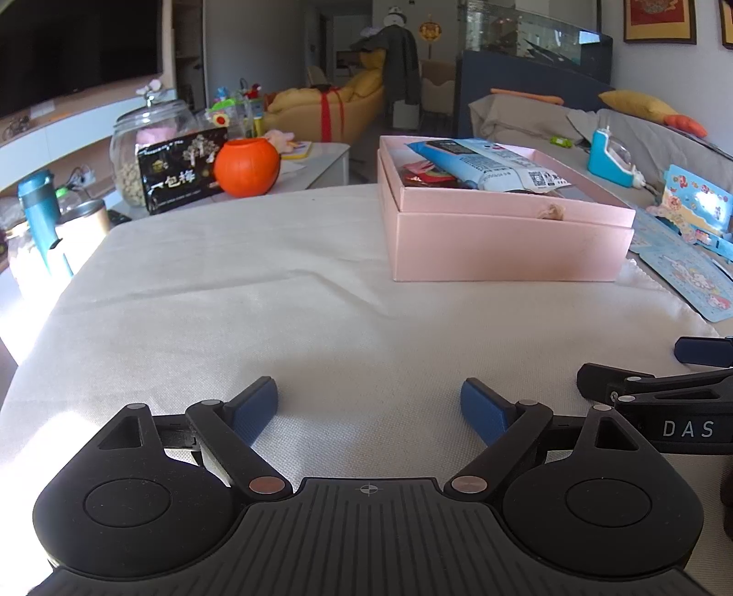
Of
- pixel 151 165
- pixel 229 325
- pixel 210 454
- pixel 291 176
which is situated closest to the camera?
pixel 210 454

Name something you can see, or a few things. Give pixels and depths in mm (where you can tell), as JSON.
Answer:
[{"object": "glass jar", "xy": [127, 159]}, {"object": "pink box", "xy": [507, 243], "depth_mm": 222}, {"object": "black snack bag", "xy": [183, 171], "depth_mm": 678}, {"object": "teal bottle", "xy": [38, 211]}, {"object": "orange pumpkin pot", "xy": [247, 167], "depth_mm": 651}]

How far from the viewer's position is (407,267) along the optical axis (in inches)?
9.11

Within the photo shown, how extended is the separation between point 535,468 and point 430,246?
0.18 metres

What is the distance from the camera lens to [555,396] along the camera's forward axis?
15.2cm

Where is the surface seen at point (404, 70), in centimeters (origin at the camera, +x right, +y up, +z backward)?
(20.8, 130.0, -160.1)

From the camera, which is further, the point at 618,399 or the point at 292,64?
the point at 292,64

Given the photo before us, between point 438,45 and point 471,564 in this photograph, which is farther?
point 438,45

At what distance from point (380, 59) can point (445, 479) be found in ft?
6.84

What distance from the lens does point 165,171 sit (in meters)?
0.65

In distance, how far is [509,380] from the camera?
0.16 m

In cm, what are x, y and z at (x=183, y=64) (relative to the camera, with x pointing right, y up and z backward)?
(-141.9, 183.1, -188.8)

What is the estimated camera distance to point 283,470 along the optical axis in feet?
0.41

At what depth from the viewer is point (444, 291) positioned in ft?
0.74

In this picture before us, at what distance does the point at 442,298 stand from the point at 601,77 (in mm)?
2298

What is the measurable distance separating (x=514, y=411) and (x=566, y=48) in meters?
2.39

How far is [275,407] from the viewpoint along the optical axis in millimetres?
140

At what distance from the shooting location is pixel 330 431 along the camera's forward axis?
14.0 centimetres
